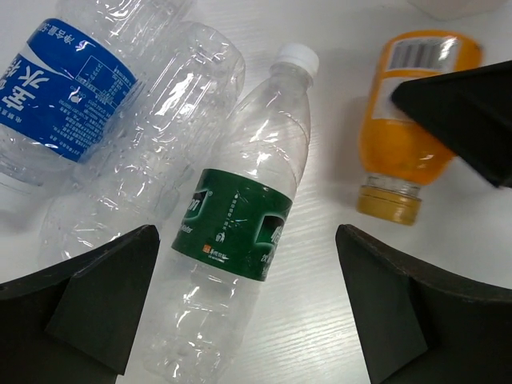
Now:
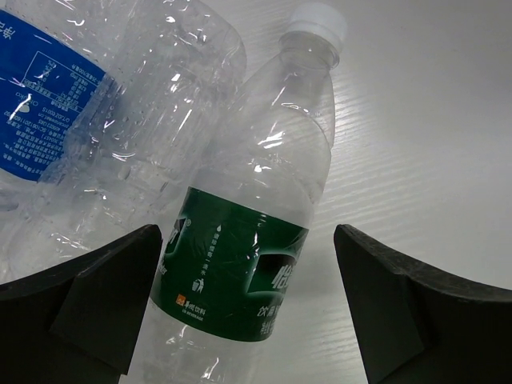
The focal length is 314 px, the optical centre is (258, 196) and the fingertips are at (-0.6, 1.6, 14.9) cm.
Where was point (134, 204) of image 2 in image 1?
[165, 180]
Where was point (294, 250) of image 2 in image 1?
[284, 216]
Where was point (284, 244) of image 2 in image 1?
[279, 209]
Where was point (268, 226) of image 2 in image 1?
[269, 195]
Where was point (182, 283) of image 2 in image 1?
[207, 236]
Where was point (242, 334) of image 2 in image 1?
[251, 274]
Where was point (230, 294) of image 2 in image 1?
[244, 244]
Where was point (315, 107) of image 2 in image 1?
[298, 115]
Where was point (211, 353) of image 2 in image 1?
[229, 286]
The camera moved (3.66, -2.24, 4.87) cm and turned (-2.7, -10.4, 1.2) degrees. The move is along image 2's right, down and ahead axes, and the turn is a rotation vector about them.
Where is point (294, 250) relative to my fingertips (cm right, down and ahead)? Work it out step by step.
In image 1: (284, 216)
Lens distortion: small
With the camera's turn undone = (284, 216) rotated by (2.7, 10.4, -1.2) degrees = (343, 200)
Parallax in y = 200 − 250 = -50 px
Pixels from centre = 200 − 196 = 4 px
Depth = (focal length × move down − pixels from centre × move ahead) ÷ parallax = (314 × (-2.24) − 4 × 4.87) ÷ (-50) = (-703.36 − 19.48) ÷ (-50) = -722.84 ÷ (-50) = 14.5 cm
Right of the camera = (x − centre x) × depth ÷ focal length = (294 − 258) × 14.5 ÷ 314 = 1.7 cm
Down from the camera = (y − centre y) × depth ÷ focal length = (250 − 196) × 14.5 ÷ 314 = 2.5 cm
Offset = (right, down, depth) − fingertips = (1.7, 2.5, 14.5) − (-0.6, 1.6, 14.9) = (2.3, 0.9, -0.4) cm
Is that point where the fingertips would close? maybe
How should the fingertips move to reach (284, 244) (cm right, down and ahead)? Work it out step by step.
In image 1: (279, 209)
Lens distortion: small
With the camera's turn undone = (279, 209) rotated by (2.7, 10.4, -1.2) degrees = (338, 193)
Parallax in x = 338 − 284 = 54 px
Pixels from centre = 338 − 258 = 80 px
Depth = (focal length × move right − pixels from centre × move ahead) ÷ parallax = (314 × 3.66 − 80 × 4.87) ÷ 54 = (1149.24 − 389.6) ÷ 54 = 759.64 ÷ 54 = 14.1 cm
Right of the camera = (x − centre x) × depth ÷ focal length = (284 − 258) × 14.1 ÷ 314 = 1.2 cm
Down from the camera = (y − centre y) × depth ÷ focal length = (244 − 196) × 14.1 ÷ 314 = 2.2 cm
Offset = (right, down, depth) − fingertips = (1.2, 2.2, 14.1) − (-0.6, 1.6, 14.9) = (1.8, 0.6, -0.8) cm
Is that point where the fingertips would close? yes
